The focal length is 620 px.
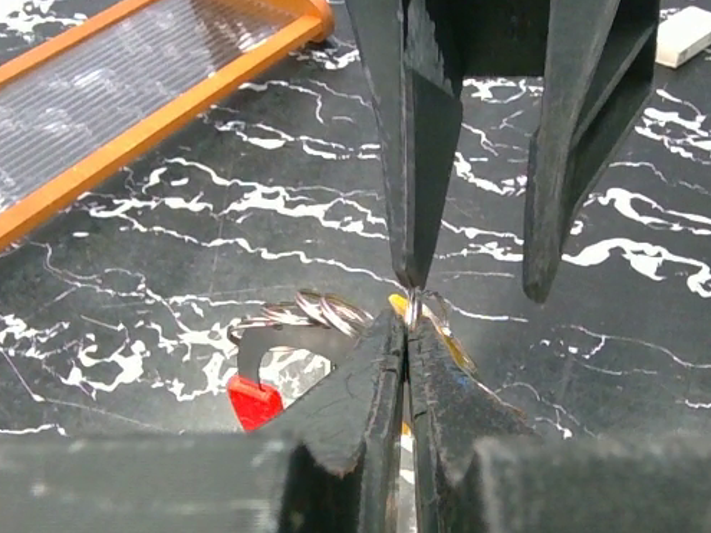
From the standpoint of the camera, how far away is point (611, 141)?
0.542 feet

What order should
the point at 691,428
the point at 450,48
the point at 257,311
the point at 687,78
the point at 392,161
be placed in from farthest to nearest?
the point at 687,78 → the point at 257,311 → the point at 691,428 → the point at 450,48 → the point at 392,161

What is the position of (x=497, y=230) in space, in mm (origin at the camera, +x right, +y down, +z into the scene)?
(83, -21, 355)

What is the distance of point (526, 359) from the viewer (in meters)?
0.299

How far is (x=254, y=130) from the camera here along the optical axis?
1.484 feet

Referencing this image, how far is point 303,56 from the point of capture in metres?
0.506

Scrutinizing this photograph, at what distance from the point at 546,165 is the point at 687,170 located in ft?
0.911

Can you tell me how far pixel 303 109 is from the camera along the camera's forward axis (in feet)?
1.506

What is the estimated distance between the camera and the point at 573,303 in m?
0.315

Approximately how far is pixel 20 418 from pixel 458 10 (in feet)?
0.954

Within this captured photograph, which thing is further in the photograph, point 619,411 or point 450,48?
point 619,411

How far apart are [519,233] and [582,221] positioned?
38 millimetres

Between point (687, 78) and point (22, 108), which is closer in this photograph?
point (687, 78)

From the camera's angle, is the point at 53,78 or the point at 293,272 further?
the point at 53,78

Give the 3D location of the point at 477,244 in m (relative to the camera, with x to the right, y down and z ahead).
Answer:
(0.071, -0.012, 0.351)

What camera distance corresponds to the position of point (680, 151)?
1.219 ft

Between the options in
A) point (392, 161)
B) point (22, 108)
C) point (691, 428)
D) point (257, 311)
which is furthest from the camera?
point (22, 108)

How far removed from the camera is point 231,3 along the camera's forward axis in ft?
1.795

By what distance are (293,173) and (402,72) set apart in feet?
0.901

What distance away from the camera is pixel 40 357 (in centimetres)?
35.1

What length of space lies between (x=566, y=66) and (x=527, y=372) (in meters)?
0.194

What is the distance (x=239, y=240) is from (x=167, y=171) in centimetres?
9.3

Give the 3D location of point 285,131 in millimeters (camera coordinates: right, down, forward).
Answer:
(-49, -96, 445)
